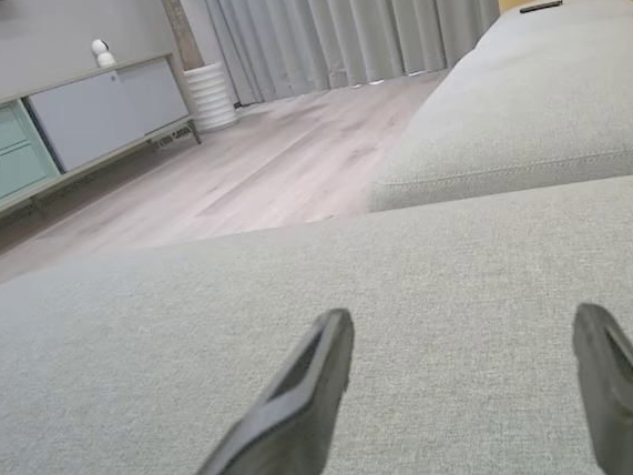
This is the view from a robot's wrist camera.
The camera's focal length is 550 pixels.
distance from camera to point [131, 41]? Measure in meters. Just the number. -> 3.55
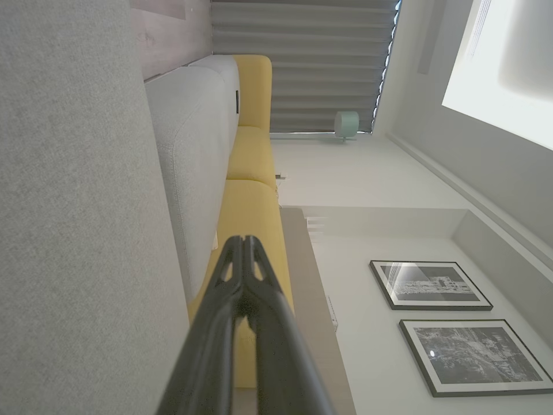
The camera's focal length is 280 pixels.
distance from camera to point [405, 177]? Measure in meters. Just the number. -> 2.80
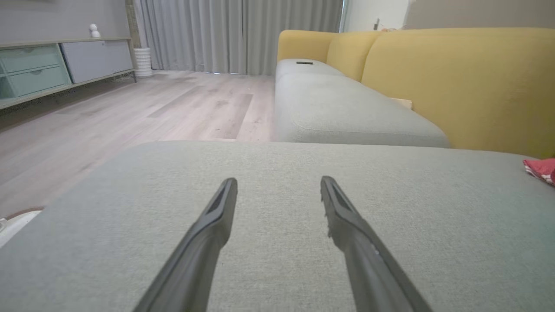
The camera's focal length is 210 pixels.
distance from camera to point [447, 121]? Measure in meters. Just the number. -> 0.76
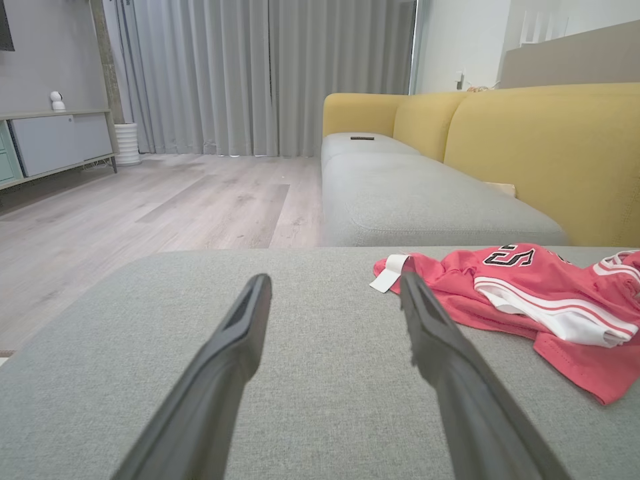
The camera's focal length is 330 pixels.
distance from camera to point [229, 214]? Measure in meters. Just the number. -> 1.86
